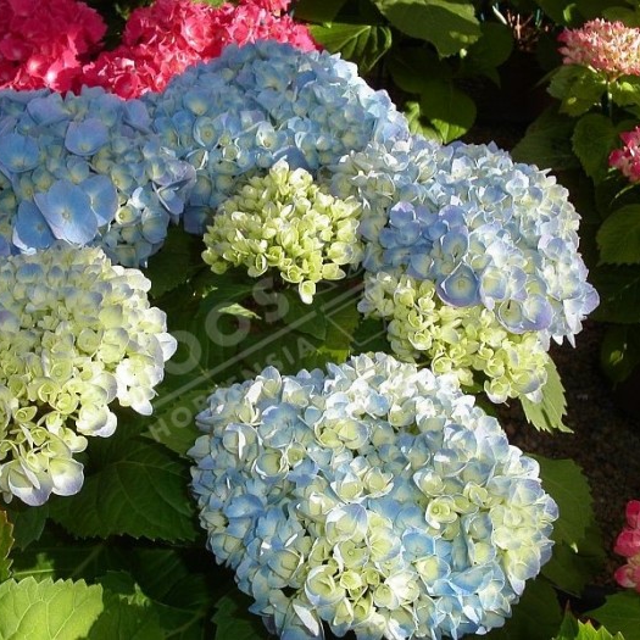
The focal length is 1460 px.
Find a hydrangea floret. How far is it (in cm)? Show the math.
Location: (368, 504)
Opposite edges: (189, 452), (547, 555)
Size in pixels = sqrt((547 - 189)^2 + (555 - 452)^2) = 373 px
Real size ≈ 16.8 cm
Distance from the camera = focal length * real size / size in pixels = 1460 * 16.8 / 373 = 65.8 cm
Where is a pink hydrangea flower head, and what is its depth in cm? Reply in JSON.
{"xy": [610, 49], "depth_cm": 123.8}
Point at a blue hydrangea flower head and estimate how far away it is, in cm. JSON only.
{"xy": [40, 178], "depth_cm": 79.2}
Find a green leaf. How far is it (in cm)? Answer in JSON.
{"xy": [20, 612], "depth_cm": 63.1}
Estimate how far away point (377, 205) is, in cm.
78.9
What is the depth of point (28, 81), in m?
1.13
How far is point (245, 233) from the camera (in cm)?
76.2
